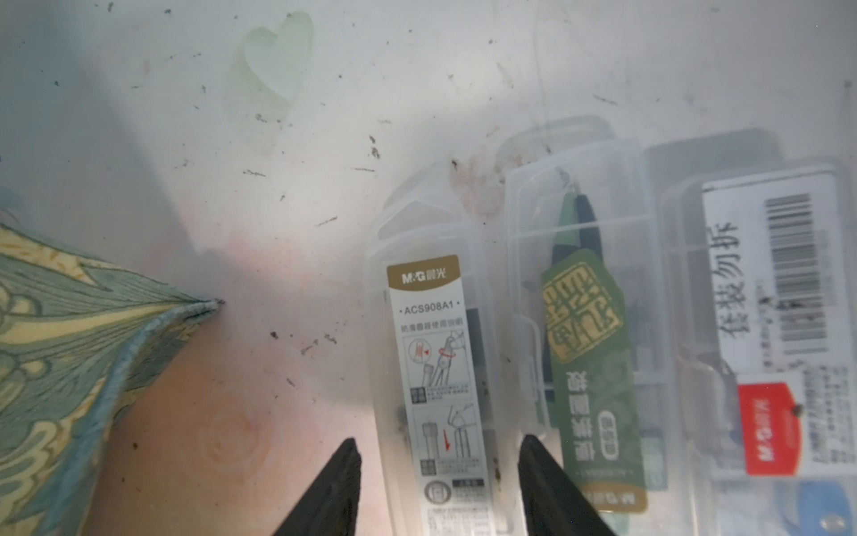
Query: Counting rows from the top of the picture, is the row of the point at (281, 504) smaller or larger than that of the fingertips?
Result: larger
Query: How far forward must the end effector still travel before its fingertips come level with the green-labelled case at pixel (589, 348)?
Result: ~0.7 centimeters
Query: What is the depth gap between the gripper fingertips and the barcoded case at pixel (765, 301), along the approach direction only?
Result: ~0.6 centimeters
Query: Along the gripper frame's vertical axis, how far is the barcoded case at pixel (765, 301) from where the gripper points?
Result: 4.7 centimeters up
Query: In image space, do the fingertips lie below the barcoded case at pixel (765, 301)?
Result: yes
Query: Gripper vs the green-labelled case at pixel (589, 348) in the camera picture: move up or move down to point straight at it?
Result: up
